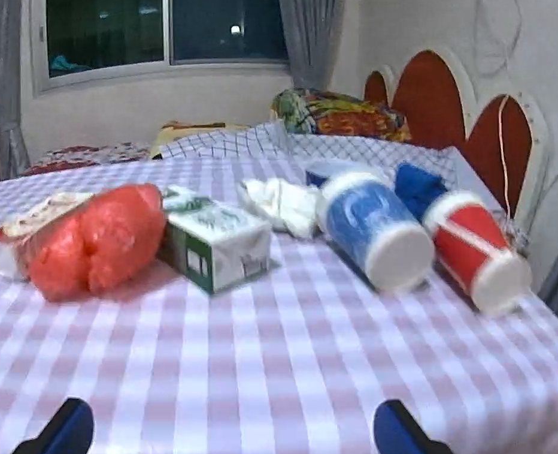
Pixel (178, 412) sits 15 cm from the camera.
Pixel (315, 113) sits 172 cm from the camera.
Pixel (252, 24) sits 216 cm from the camera.
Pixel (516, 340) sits 21 cm from the camera.
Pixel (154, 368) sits 17 cm from the camera.
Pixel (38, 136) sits 199 cm from the camera.
